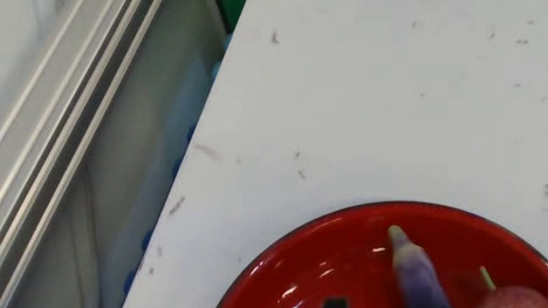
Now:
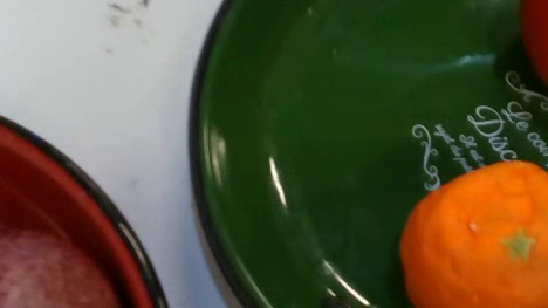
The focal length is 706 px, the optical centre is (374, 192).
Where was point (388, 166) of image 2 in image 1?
out of view
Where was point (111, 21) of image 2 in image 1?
[546, 194]
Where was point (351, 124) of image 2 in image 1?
out of view
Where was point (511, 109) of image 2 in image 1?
out of view
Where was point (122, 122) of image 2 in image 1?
out of view
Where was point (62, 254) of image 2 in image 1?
out of view
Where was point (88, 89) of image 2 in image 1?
[532, 227]
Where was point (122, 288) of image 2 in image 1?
out of view
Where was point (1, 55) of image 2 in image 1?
[484, 202]
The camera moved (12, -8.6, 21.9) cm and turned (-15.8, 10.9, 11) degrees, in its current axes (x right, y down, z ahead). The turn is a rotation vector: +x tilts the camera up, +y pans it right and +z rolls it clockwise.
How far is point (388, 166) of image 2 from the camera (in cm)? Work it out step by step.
In image 1: out of view, so can't triangulate
Depth by eye ~ 27.2 cm
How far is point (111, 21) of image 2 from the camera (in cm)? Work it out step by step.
In image 1: (546, 194)
Lens distortion: small
With the camera's turn undone = (546, 194) rotated by (15.8, -10.9, -11) degrees = (391, -23)
Parallax in x = 391 - 111 = 280 px
Pixels from centre = 391 - 374 = 17 px
Depth = (focal length * move right - pixels from centre * move ahead) / parallax = (706 * 12 - 17 * 21.9) / 280 = (8472 - 372.3) / 280 = 8099.7 / 280 = 28.9 cm
